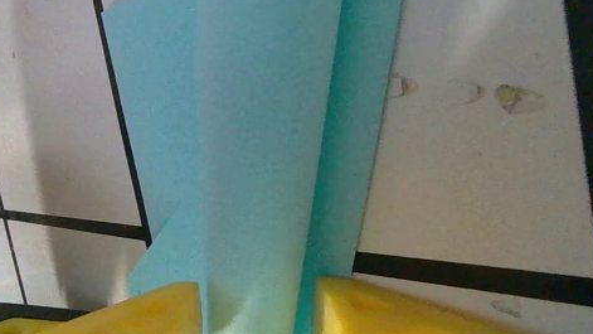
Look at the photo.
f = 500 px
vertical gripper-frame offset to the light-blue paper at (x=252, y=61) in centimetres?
4.7 cm up

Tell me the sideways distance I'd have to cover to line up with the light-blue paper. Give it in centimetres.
0.1 cm to the left

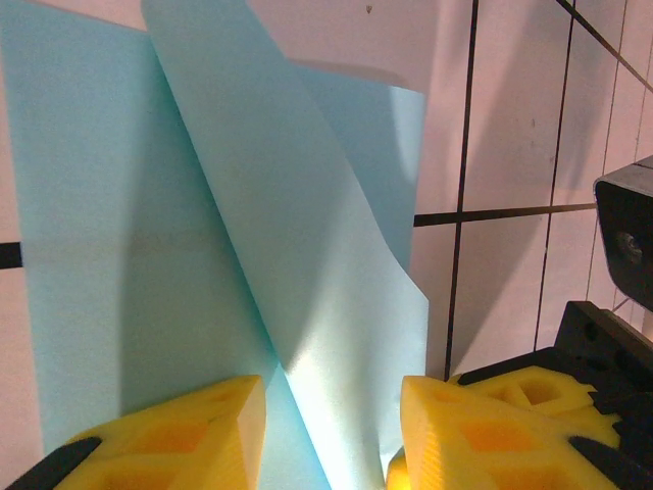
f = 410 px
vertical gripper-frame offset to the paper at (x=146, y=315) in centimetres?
2.7 cm up

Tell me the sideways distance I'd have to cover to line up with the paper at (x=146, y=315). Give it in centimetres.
3.5 cm to the left

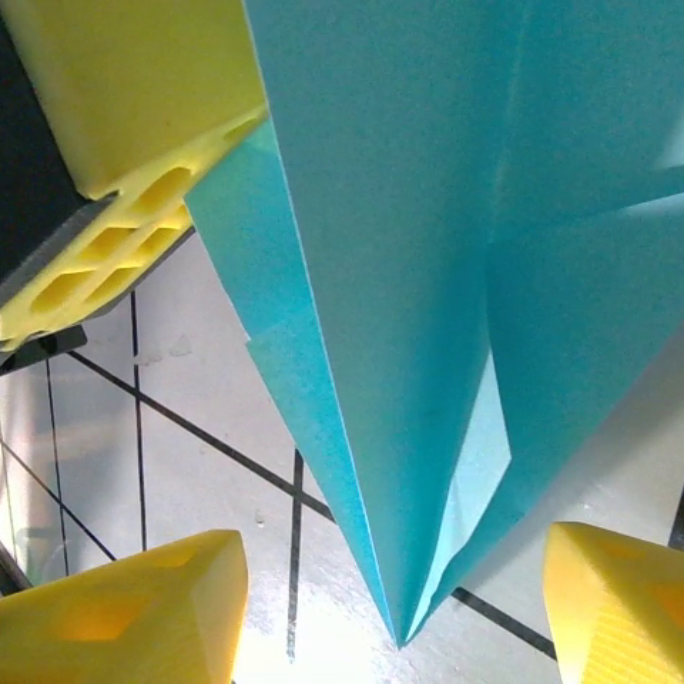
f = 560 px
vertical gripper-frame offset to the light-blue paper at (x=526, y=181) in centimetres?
5.4 cm up

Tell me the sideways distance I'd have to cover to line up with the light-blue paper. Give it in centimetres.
2.5 cm to the right

